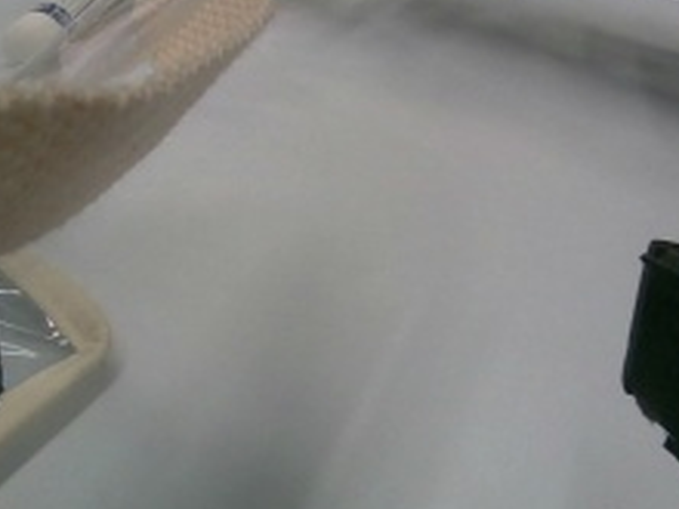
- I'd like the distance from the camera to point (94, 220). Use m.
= 0.201
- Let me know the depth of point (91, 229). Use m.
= 0.198
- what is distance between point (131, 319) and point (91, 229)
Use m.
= 0.038
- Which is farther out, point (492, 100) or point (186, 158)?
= point (492, 100)
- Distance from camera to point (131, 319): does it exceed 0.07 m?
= Yes.
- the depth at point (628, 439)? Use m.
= 0.197
